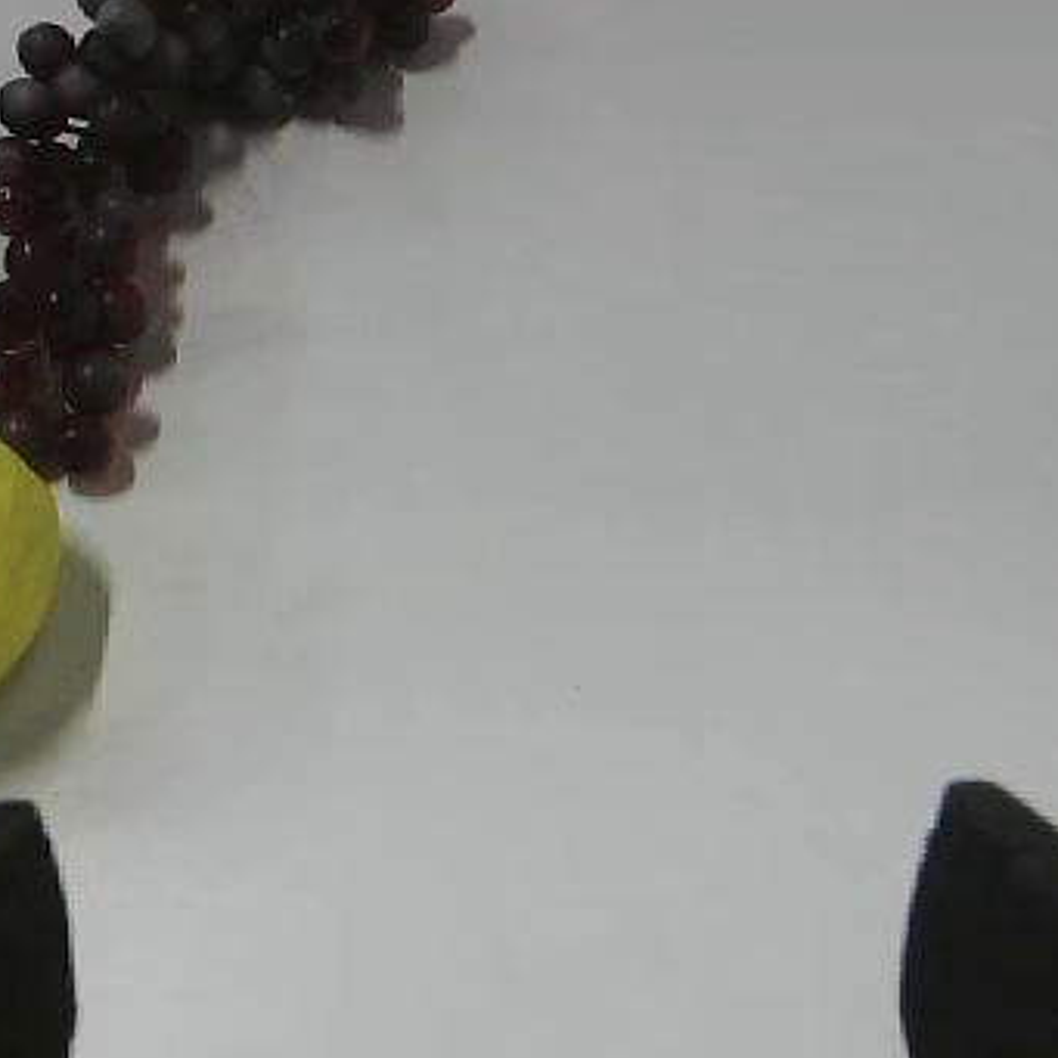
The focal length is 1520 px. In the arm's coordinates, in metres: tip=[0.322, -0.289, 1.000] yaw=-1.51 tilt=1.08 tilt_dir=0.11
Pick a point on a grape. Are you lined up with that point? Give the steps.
Grape: pixel (119, 178)
Where the gripper would land if lowered vertically: below the picture
Offset right in the picture ≈ -0.127 m
Offset up in the picture ≈ 0.343 m
Picture right, in the arm's axes = (cos(yaw), sin(yaw)) = (cos(-1.51), sin(-1.51)) = (0.061, -0.998)
Picture up, in the arm's axes = (-sin(yaw), cos(yaw)) = (0.998, 0.061)
Move = offset right * picture right + offset up * picture up = -0.127 * (0.061, -0.998) + 0.343 * (0.998, 0.061) = (0.335, 0.148) m
Target = tip + move = (0.322, -0.289) + (0.335, 0.148) = (0.657, -0.141) m
Distance to move = sqrt(0.335^2 + 0.148^2) = 0.366 m
Lined up (within 0.02 m)? 0.366 >= 0.02, so no
